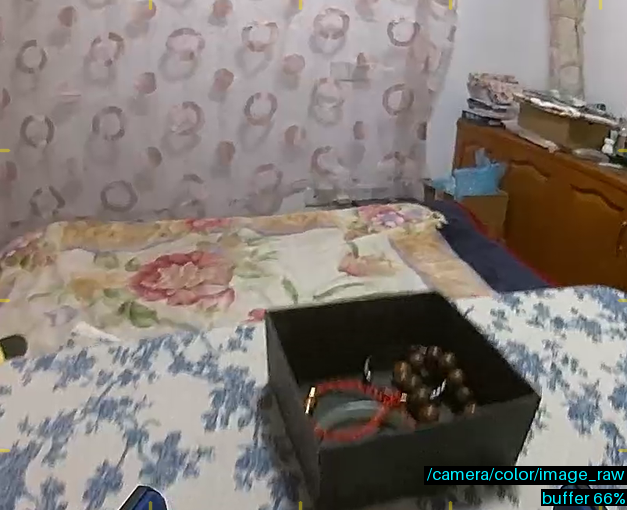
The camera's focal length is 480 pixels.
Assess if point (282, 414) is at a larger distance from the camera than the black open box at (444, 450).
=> Yes
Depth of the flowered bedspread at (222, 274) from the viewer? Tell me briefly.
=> Around 3.7 ft.
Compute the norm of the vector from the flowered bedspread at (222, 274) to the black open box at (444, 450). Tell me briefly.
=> Approximately 3.1 ft.
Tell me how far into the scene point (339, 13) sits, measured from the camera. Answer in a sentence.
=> It's about 6.3 ft away.
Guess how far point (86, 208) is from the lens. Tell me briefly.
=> Around 6.4 ft.
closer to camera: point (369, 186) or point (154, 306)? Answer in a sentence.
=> Point (154, 306) sits closer.
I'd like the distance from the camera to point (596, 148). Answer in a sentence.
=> I'd estimate 5.4 ft.
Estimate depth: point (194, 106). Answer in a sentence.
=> It's 6.4 ft away.
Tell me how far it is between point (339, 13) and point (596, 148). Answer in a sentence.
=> That's roughly 4.0 ft.
